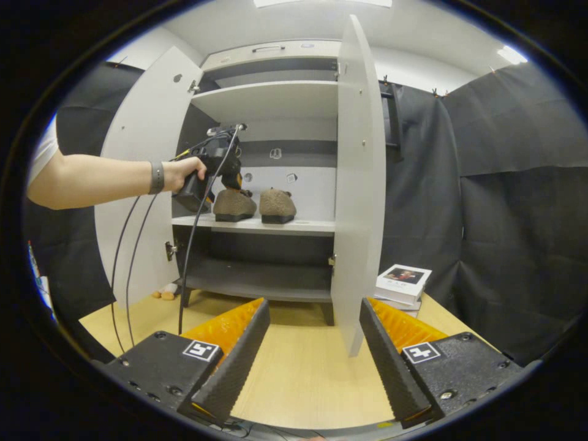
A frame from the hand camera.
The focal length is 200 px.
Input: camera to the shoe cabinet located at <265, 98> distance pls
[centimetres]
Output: 51.1 centimetres, roughly.
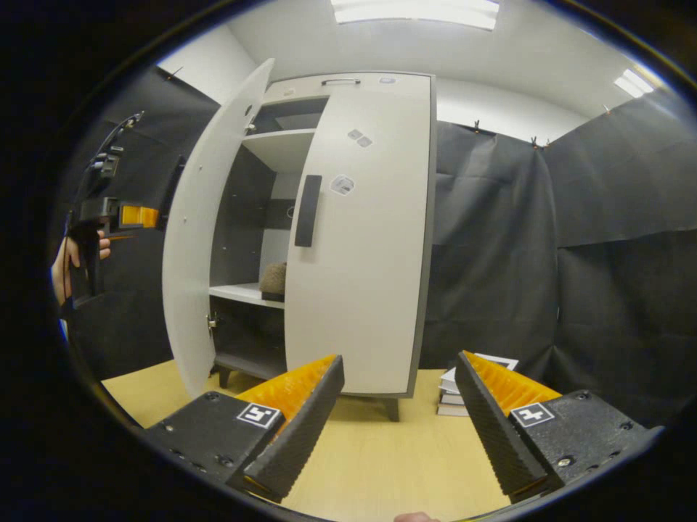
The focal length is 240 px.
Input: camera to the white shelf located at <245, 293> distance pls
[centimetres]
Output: 50.9 centimetres, roughly.
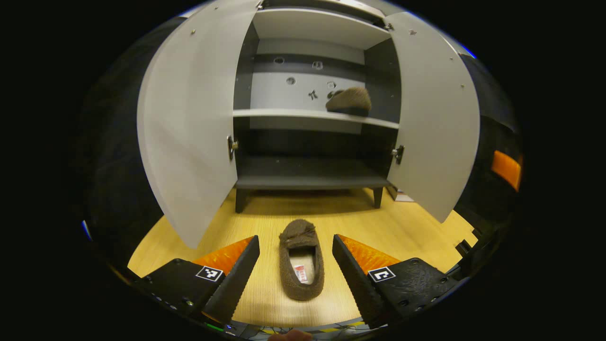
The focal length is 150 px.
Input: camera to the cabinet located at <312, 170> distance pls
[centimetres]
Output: 47.1 centimetres, roughly.
